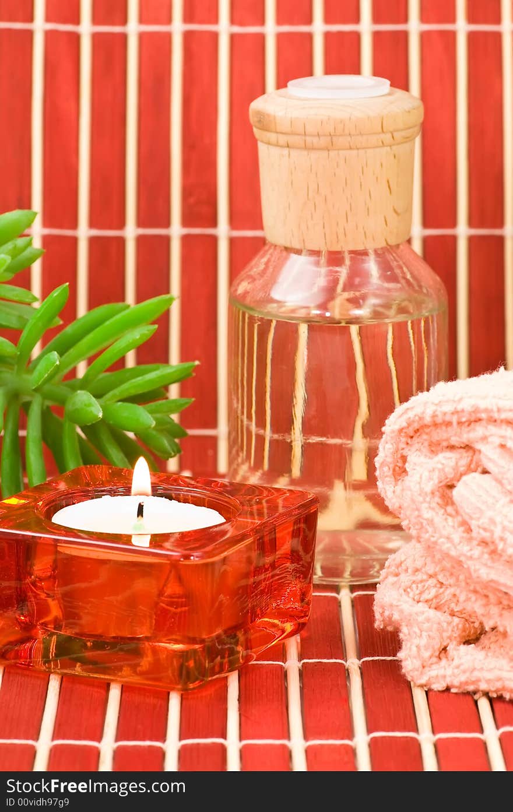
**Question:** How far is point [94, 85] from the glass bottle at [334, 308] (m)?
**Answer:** It's about 0.12m.

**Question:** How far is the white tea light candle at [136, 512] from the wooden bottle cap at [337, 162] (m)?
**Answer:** It's about 0.10m.

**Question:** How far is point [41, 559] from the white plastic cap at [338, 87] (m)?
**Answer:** It's about 0.14m.

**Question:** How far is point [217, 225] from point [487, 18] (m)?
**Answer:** It's about 0.10m.

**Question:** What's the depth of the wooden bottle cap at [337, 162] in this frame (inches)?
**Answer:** That's 16in.

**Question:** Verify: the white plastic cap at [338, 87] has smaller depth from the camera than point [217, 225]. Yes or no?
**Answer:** yes

